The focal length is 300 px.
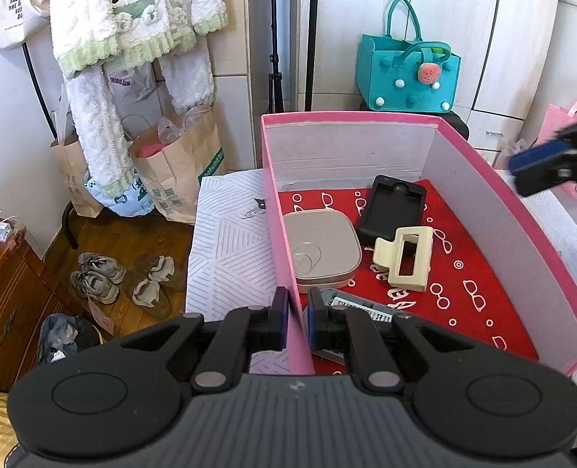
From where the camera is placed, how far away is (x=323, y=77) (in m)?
0.880

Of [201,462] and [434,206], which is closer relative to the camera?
[201,462]

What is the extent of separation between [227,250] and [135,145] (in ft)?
2.679

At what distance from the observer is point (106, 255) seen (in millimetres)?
1064

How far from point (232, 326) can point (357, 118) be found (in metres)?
0.265

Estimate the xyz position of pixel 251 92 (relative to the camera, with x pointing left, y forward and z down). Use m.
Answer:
(0.144, 1.031, -0.536)

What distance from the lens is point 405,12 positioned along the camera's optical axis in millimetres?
693

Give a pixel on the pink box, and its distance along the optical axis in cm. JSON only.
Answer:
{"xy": [518, 209], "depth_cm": 19.8}

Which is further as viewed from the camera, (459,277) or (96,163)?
(96,163)

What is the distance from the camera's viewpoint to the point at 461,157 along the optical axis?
0.876 ft

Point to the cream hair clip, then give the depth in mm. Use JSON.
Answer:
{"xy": [405, 259], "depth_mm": 252}

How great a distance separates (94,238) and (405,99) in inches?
52.45

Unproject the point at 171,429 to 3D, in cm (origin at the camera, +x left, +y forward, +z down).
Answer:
(2.2, 4.5, 3.8)

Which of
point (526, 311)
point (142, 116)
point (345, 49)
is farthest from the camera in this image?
point (142, 116)

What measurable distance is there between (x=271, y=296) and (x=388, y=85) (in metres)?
0.734

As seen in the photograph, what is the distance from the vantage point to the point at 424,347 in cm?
6.8

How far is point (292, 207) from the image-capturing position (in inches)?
12.14

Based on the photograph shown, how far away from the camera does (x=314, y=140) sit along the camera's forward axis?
29.8 cm

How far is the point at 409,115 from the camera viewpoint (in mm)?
289
